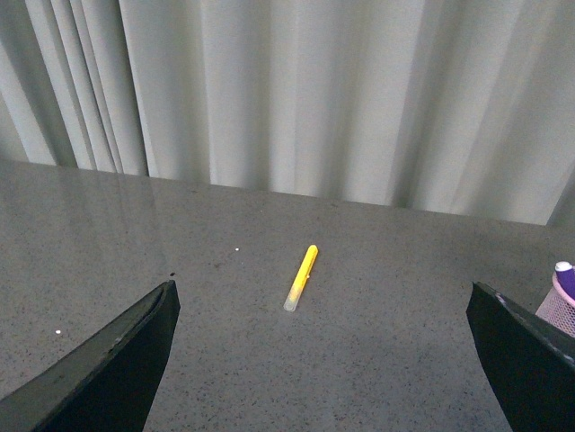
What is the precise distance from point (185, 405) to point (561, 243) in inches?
25.59

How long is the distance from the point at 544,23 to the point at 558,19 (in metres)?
0.02

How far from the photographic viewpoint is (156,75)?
0.63 meters

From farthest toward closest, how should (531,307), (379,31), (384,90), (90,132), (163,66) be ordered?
(90,132)
(163,66)
(384,90)
(379,31)
(531,307)

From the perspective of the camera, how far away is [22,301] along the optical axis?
44.5cm

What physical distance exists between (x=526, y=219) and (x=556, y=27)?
1.061 feet

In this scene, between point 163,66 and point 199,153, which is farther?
point 199,153

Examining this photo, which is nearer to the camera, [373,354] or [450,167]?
[373,354]

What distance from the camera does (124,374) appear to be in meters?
0.07

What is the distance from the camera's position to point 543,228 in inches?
25.81

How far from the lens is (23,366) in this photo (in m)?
0.37

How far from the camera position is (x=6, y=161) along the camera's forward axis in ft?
2.62

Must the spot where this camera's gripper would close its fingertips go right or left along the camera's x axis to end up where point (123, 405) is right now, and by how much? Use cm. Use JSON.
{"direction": "left", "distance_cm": 4.3}

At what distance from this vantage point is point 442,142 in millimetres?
627

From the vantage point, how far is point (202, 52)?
1.970ft

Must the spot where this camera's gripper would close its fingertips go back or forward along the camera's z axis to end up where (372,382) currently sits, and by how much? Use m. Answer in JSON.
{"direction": "forward", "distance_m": 0.267}

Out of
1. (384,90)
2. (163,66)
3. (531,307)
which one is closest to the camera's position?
(531,307)

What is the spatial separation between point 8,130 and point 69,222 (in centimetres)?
36.0

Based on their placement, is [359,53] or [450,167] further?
[450,167]

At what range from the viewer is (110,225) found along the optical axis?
23.63 inches

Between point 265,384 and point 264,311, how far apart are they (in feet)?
0.33

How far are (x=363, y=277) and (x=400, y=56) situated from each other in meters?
0.34

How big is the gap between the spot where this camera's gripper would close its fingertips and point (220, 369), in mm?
313

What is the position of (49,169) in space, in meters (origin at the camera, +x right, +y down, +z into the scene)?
(-0.516, -0.112, 0.771)

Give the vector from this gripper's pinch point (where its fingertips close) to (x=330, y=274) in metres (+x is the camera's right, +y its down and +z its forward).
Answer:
(0.052, 0.054, 0.415)

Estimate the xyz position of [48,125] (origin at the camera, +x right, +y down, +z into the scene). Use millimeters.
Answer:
(-511, -205, 761)

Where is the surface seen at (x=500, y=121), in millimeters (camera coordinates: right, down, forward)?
(357, -167, 594)
